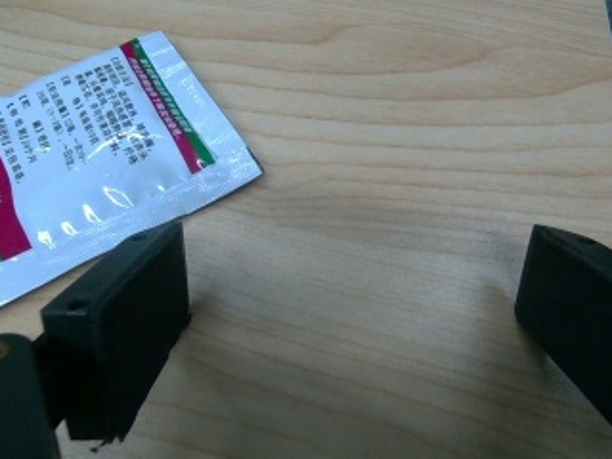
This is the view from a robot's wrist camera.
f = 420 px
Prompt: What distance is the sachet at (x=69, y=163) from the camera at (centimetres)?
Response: 11.4

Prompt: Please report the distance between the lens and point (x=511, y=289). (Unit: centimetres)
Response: 10.7

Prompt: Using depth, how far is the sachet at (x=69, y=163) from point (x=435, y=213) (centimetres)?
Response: 10.1

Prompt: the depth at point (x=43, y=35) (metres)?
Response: 0.151

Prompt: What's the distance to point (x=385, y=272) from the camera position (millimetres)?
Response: 108

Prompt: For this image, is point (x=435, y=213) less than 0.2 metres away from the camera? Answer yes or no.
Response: yes

